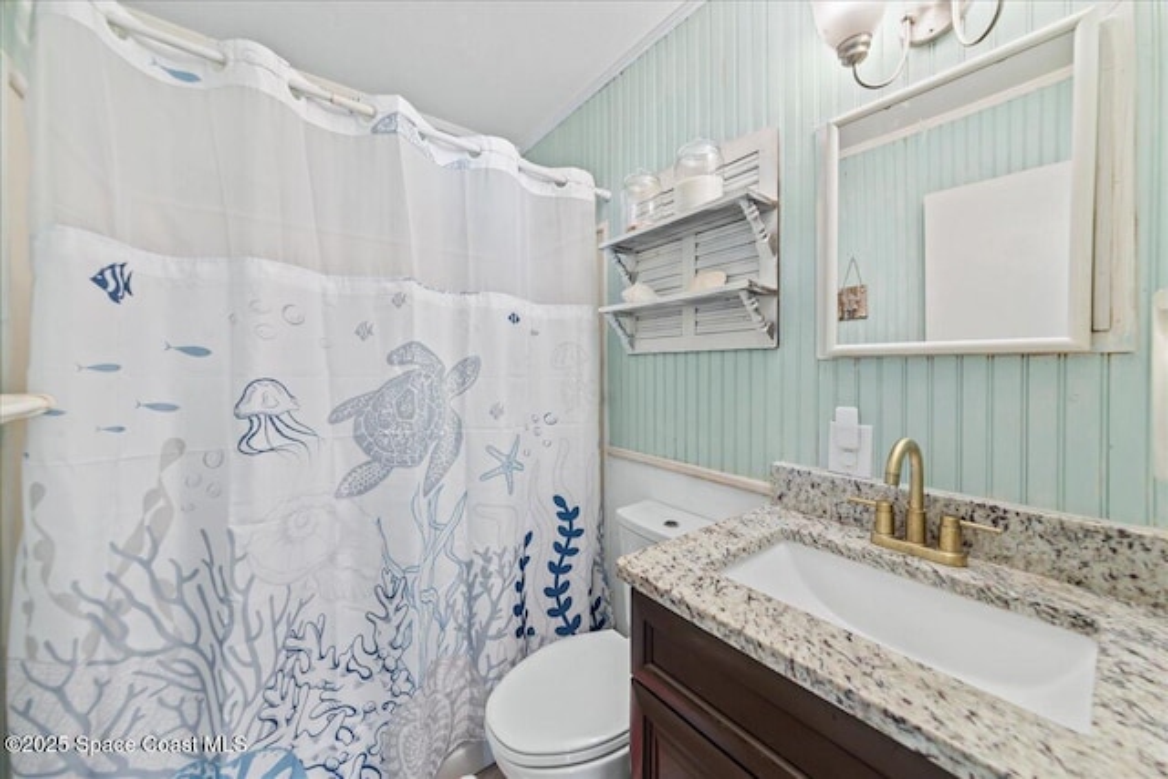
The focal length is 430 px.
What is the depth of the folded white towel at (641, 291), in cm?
142.2
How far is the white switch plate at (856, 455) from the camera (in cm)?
100.6
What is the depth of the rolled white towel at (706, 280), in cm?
124.6
